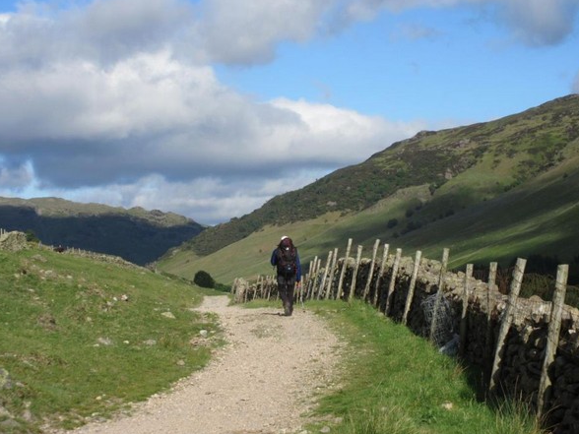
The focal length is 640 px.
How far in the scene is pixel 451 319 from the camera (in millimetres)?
14625

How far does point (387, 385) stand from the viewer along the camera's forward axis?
11253 millimetres

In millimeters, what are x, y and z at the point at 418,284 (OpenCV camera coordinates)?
(3630, 1906, 17961)

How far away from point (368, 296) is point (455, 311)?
9.29m

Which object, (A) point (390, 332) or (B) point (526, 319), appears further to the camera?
(A) point (390, 332)

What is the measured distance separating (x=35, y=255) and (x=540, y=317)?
24518 mm

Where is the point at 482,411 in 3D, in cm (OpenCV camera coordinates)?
(292, 296, 973)

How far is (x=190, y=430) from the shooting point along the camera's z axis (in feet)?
31.5

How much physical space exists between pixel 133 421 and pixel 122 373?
2.86 meters

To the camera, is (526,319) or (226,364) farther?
(226,364)

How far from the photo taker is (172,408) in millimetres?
10891

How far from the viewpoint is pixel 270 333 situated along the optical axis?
18.4 m

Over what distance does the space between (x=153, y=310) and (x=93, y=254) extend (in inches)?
1414

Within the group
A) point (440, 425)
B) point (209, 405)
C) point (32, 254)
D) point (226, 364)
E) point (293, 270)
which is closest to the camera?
point (440, 425)

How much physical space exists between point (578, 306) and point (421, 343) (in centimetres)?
505

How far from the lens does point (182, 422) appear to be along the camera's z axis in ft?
33.0

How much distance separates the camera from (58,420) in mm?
9636

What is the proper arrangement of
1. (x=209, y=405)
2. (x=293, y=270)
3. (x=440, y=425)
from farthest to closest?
(x=293, y=270)
(x=209, y=405)
(x=440, y=425)

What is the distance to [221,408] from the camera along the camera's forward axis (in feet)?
35.8

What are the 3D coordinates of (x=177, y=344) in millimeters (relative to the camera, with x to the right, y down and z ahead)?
(-2800, 3209, 16064)

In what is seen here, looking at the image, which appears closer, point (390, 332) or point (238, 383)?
point (238, 383)

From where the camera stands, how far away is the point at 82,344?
14059mm

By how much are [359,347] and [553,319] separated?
6.94 meters
